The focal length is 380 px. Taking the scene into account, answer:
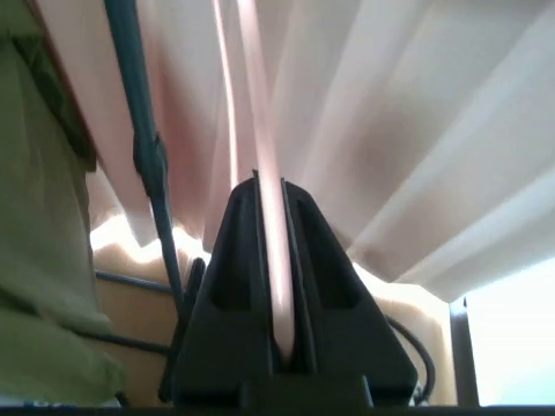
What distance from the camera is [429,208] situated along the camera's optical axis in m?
0.795

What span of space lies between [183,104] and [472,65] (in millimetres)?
402

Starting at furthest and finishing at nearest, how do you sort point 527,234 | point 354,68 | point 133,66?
point 527,234
point 354,68
point 133,66

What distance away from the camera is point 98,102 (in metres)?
0.533

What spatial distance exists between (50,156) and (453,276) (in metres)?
1.042

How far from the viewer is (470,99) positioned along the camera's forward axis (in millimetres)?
528

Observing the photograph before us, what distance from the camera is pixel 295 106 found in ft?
1.826

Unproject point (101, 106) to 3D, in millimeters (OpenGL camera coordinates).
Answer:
(-265, 152, -543)

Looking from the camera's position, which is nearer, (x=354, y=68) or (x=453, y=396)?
(x=354, y=68)

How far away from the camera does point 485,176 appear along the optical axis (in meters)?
0.682

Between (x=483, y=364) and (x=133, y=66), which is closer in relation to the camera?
(x=133, y=66)

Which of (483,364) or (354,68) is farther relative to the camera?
(483,364)

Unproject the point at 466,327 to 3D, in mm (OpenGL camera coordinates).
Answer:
(536, -342, -1127)

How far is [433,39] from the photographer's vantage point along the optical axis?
1.463ft

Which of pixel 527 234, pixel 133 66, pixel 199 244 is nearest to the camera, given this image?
pixel 133 66

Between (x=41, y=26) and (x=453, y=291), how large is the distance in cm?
122.1

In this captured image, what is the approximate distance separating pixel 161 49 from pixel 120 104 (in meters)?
0.105

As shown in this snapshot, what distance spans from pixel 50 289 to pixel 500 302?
1.036m

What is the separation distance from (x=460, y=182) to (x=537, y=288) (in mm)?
400

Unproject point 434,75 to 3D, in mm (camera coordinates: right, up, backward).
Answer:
(196, 167, -494)

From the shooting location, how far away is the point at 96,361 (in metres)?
0.542

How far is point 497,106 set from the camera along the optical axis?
540 mm

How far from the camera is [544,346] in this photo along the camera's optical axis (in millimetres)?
883
